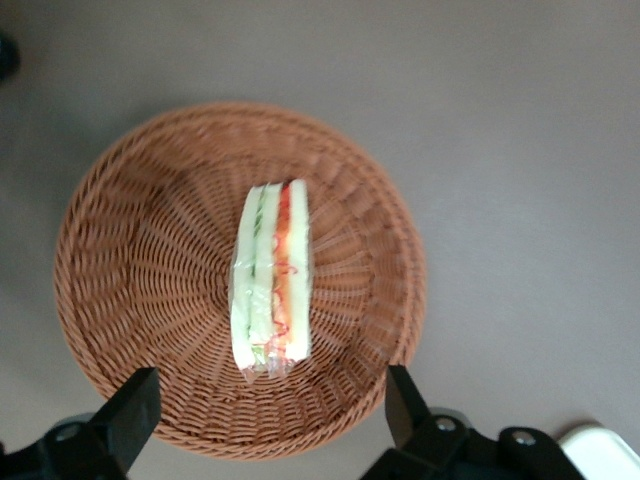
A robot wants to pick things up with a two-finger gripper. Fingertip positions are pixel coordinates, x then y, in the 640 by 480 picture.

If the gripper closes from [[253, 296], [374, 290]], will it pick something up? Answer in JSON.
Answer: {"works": false, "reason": "finger_hits_object"}

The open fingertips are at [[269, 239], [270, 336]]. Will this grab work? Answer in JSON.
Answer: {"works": false, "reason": "finger_hits_object"}

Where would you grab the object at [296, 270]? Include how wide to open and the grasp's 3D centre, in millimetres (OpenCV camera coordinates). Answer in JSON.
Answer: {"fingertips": [[215, 273], [323, 270]], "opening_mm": 80, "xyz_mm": [-39, 20, 284]}

